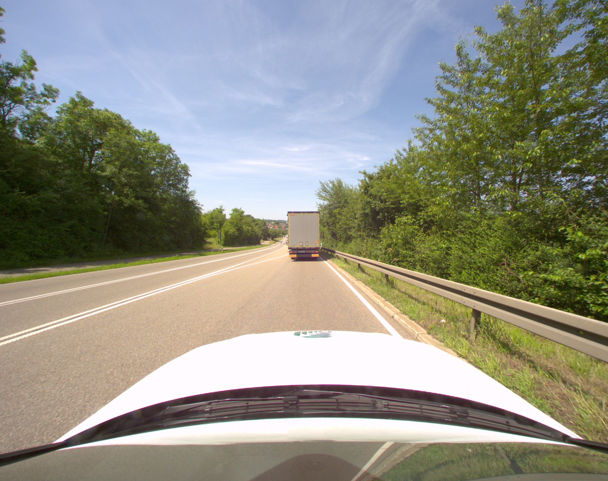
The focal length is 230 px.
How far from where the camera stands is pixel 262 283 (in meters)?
8.72

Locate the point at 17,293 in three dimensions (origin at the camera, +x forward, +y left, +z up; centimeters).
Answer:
(772, 914, -166)

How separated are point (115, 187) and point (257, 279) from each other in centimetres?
2352

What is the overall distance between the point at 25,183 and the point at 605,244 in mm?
30191

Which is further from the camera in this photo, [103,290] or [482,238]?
[103,290]

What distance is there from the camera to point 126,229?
90.9 ft

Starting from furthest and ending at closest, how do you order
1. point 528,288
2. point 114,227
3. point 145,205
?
1. point 145,205
2. point 114,227
3. point 528,288

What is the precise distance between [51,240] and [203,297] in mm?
20695

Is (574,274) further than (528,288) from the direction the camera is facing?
No

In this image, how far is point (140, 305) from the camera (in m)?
5.93

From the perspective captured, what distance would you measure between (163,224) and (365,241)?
1298 inches

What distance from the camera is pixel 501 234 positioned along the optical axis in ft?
19.6

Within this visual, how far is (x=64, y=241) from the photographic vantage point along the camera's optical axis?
783 inches

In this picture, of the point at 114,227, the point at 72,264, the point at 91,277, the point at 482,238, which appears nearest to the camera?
the point at 482,238

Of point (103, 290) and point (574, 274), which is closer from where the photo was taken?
point (574, 274)

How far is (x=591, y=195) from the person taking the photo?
4.36 meters

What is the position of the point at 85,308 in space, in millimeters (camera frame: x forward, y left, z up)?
(5702, 5177, -1593)

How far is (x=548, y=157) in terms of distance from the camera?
4.64m

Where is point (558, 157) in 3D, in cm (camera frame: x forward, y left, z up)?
(450, -502, 161)

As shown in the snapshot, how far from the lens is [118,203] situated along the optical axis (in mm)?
23959

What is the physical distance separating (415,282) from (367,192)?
11729mm

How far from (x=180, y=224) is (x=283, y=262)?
95.9ft

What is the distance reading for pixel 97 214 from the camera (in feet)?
74.9
